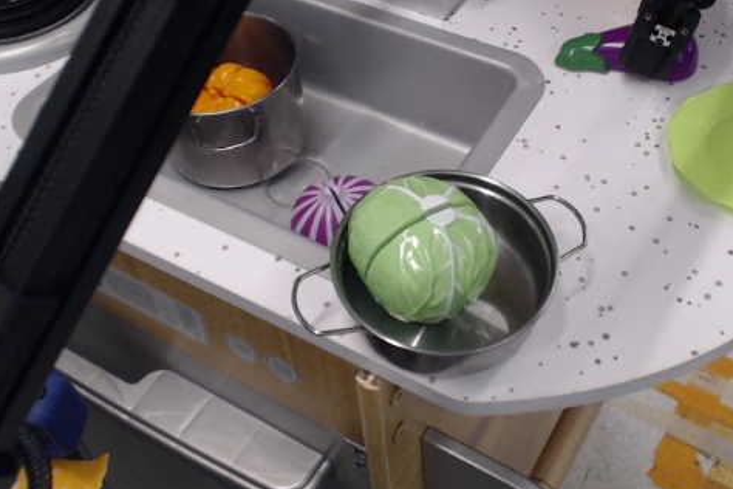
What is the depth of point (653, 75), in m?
0.518
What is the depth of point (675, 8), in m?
0.470
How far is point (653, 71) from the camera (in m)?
0.517
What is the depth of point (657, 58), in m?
0.510
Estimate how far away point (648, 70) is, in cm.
51.7
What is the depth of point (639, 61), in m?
0.515
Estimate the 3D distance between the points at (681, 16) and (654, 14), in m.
0.013
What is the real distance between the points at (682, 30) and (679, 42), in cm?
0.8
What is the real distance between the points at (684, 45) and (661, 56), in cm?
2.1
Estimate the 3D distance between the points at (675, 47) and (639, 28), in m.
0.021
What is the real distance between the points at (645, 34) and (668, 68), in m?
0.026
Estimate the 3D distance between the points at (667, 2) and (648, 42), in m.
0.034
